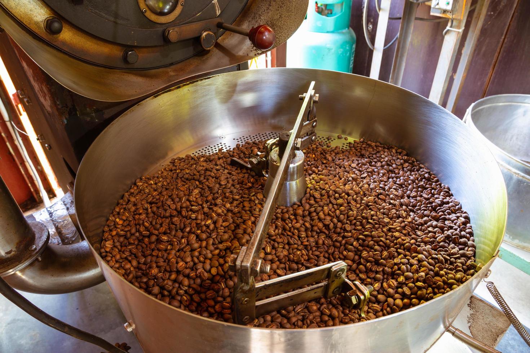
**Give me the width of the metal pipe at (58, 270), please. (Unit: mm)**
~66 mm

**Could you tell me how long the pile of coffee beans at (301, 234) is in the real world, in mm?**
~512 mm

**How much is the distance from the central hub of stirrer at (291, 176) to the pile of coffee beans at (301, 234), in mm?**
~85 mm

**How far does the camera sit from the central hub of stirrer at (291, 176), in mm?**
~619 mm

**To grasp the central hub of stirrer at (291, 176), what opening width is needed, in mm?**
~51 mm

